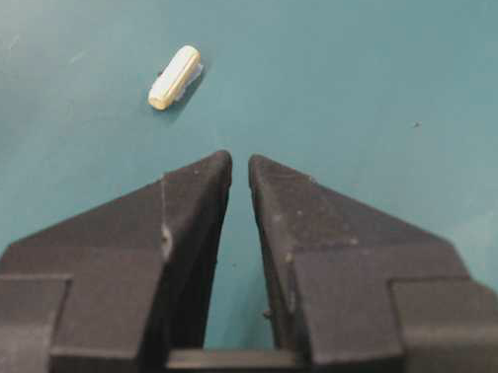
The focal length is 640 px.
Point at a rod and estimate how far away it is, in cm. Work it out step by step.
Position in the image: (175, 77)
Edge pixels: (153, 107), (198, 50)
Apparent span = sqrt((198 - 153)^2 + (107 - 50)^2) = 73 px
Real span ≈ 2.4 cm
Distance from the camera = focal length * real span / apparent span = 640 * 2.4 / 73 = 21.0 cm
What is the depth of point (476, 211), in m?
0.21
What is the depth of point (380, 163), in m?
0.21
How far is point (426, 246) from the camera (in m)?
0.09
